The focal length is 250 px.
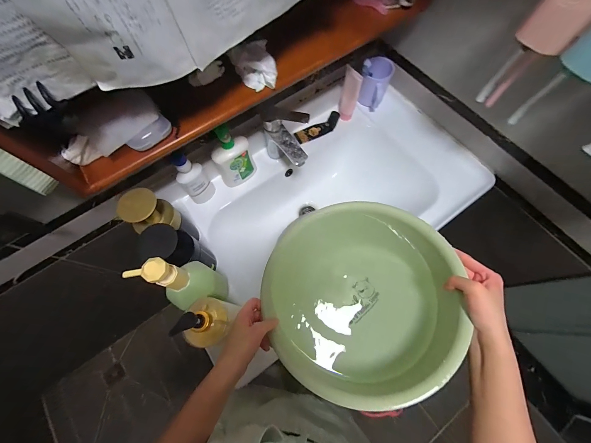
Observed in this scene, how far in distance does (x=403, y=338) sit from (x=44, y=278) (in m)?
0.897

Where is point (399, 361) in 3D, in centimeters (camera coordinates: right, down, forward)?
(16.9, 22.6, 40.7)

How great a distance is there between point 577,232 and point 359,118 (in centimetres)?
61.4

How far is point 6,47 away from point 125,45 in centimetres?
9.4

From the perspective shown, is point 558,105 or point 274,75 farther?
point 558,105

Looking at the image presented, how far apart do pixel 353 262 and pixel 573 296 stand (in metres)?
1.006

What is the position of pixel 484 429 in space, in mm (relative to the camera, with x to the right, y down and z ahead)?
(224, 247, 299)

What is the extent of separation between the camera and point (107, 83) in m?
0.290

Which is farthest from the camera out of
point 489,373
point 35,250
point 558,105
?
point 35,250

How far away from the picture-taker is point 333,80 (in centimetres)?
73.7

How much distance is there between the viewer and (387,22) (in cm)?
54.0

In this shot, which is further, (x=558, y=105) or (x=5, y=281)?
(x=5, y=281)

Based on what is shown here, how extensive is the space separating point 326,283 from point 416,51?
2.143ft

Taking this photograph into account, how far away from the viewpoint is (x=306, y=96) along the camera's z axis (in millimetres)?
715

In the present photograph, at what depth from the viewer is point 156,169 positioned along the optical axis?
2.052ft

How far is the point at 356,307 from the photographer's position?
0.468 m

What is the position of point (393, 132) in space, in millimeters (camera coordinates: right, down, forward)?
(292, -266, 753)

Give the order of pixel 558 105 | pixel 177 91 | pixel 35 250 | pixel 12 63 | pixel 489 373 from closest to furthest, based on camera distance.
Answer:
pixel 12 63 < pixel 489 373 < pixel 177 91 < pixel 558 105 < pixel 35 250

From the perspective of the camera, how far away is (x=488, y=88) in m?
0.472

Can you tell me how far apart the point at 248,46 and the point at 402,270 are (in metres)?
0.473

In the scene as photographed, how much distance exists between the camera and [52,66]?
0.844 feet

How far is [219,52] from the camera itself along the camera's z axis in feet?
1.042
